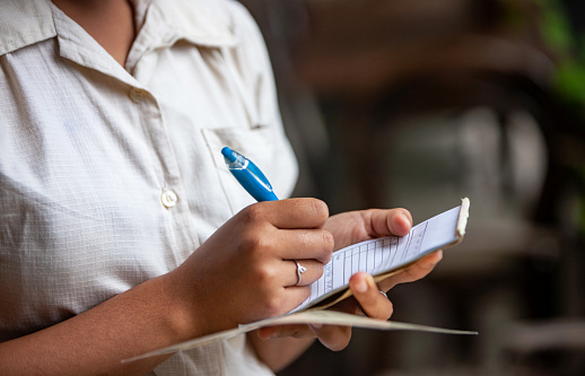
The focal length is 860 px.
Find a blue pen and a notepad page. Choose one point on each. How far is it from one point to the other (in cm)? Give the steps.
Blue pen: at (249, 175), depth: about 63.7 cm
Notepad page: at (384, 254), depth: about 65.8 cm
Offset across the image: about 11.9 cm
Depth offset = 65.8 - 63.7 = 2.1 cm
Total distance = sqrt(offset across the image^2 + depth offset^2) = sqrt(11.9^2 + 2.1^2) = 12.1 cm
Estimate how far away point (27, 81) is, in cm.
66.6
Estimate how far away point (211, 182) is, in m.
0.734
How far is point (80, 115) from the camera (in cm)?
68.1
